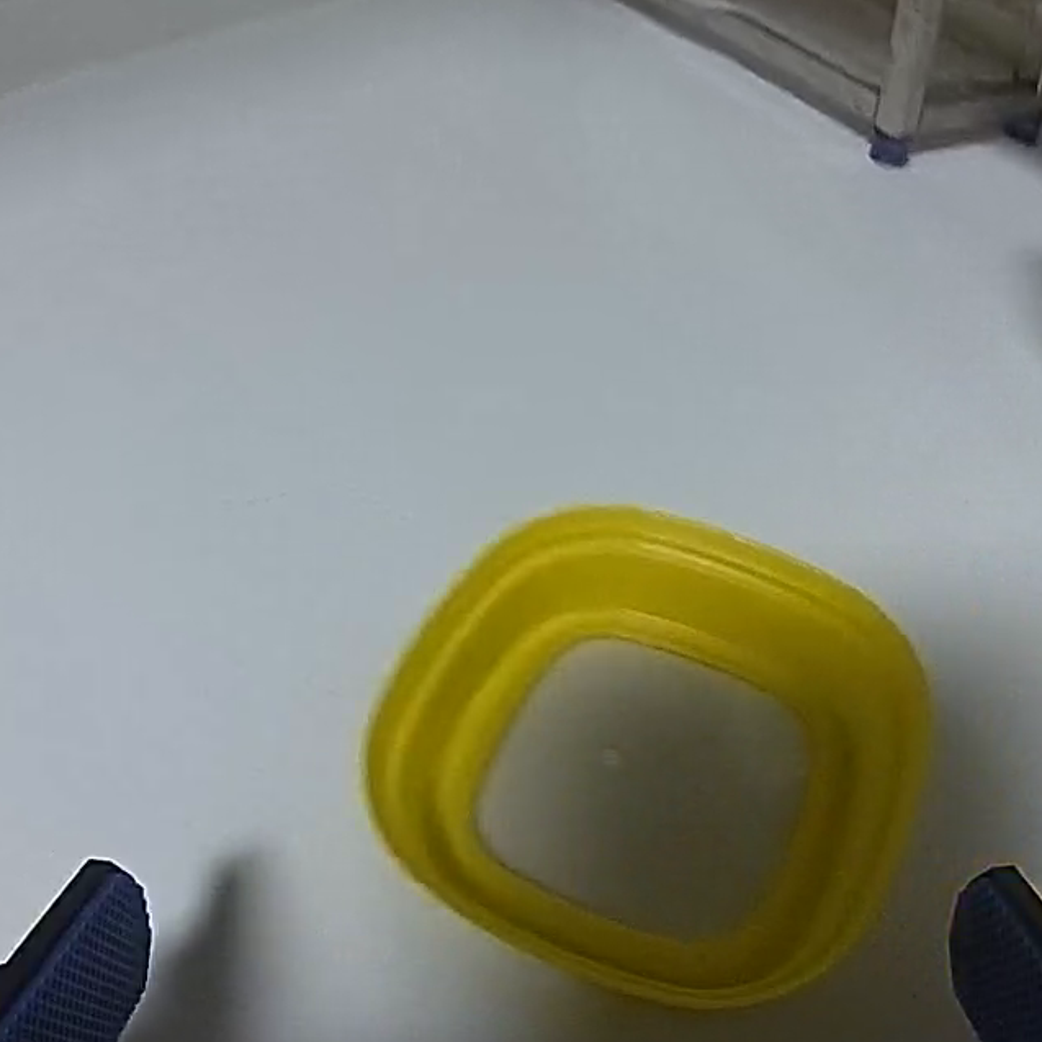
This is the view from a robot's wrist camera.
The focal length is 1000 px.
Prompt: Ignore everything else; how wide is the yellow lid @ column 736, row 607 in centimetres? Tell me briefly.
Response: Roughly 7.7 cm.

